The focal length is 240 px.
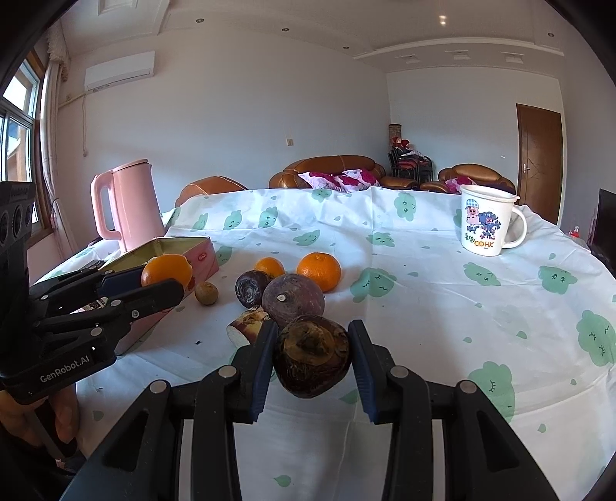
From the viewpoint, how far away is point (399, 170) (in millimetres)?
3769

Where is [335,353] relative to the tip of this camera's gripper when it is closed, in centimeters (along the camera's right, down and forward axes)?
(0.9, 0.2, -3.0)

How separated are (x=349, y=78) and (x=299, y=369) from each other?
4.461 meters

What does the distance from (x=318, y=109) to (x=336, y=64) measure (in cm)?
103.5

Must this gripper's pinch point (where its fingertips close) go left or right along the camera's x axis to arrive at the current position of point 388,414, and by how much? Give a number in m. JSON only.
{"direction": "right", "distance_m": 0.024}

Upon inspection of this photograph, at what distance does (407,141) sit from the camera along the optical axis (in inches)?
146.20

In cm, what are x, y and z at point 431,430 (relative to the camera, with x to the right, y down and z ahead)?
(3.4, 4.7, 4.8)

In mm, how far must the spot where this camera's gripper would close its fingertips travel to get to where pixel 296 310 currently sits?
45

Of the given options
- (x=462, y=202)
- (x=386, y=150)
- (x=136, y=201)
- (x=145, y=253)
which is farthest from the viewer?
(x=386, y=150)

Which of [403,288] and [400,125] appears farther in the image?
[400,125]

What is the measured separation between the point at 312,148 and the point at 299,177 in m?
0.798

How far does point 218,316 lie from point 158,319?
0.249ft

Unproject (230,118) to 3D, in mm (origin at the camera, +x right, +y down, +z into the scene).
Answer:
(-937, -1715, 2258)

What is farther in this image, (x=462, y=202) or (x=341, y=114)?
(x=341, y=114)

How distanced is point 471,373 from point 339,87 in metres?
4.171

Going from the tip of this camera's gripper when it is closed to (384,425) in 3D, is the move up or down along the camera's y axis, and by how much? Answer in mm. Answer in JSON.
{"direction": "down", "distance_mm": 56}

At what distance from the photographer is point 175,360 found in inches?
6.54

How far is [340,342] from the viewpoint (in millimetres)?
103

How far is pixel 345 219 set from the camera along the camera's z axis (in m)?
0.448

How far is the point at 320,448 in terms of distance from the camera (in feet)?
0.337

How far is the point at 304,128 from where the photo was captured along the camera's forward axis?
2913 mm

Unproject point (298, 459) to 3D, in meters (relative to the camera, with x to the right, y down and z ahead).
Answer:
(-0.007, 0.105, 0.097)

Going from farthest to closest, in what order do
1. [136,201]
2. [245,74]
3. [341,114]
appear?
1. [341,114]
2. [245,74]
3. [136,201]

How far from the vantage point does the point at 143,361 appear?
0.162m

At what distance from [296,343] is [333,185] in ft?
8.715

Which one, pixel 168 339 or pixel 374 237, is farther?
pixel 374 237

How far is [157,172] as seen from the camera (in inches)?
76.60
